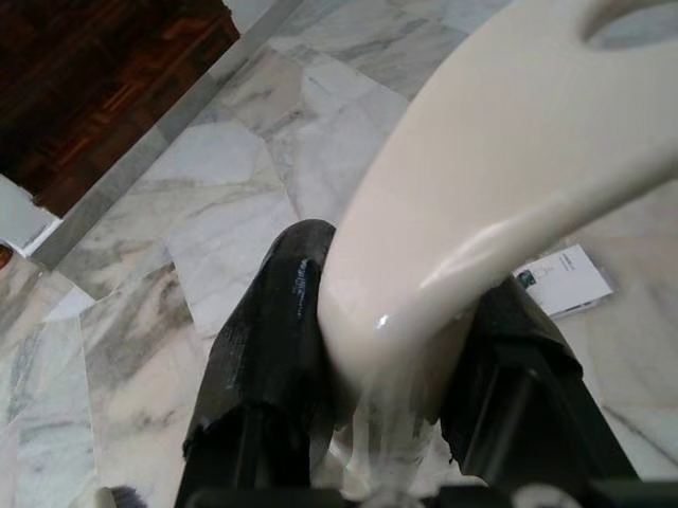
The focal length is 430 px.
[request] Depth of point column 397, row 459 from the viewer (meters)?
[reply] 0.081 m
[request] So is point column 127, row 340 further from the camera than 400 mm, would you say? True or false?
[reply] true
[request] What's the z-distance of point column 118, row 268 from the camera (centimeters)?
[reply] 122.0 cm
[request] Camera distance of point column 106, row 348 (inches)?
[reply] 42.2 in
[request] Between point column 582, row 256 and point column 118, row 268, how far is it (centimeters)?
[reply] 115.8 cm
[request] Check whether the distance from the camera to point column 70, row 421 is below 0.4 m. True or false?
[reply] false
